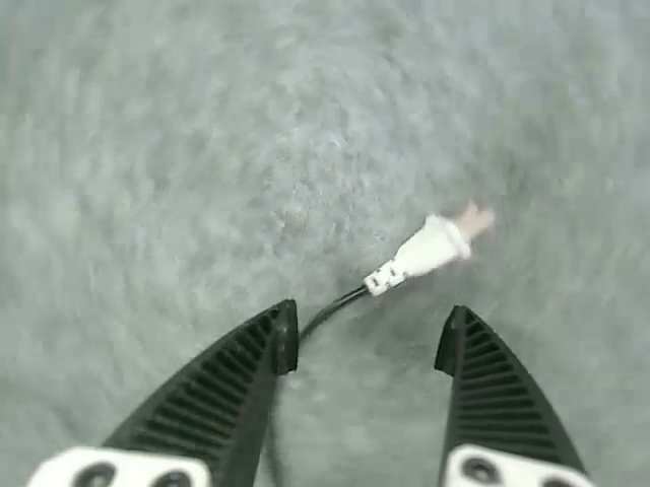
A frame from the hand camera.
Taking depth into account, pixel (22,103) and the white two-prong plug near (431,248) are 0.158m apart.
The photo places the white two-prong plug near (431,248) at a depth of 0.187m.
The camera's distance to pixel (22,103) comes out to 0.158m.
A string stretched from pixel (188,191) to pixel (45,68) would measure 0.063m.
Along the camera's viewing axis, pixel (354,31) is 0.180m out.
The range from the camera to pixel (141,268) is 0.167m.
